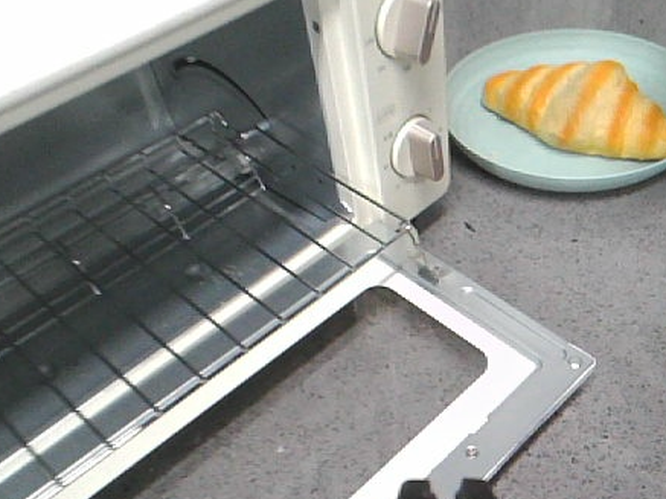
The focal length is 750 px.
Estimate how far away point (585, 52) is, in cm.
62.5
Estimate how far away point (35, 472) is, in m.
0.35
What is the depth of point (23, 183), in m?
0.47
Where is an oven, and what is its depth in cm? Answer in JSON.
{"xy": [201, 174], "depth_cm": 49.2}
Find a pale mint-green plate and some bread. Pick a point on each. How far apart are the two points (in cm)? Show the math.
Pale mint-green plate: pixel (499, 145), depth: about 56.0 cm
Bread: pixel (587, 107), depth: about 52.9 cm
Gap in the image plane: about 6.3 cm
Depth gap = 56.0 - 52.9 = 3.1 cm
Distance = sqrt(gap in the image plane^2 + depth gap^2) = sqrt(6.3^2 + 3.1^2) = 7.0 cm
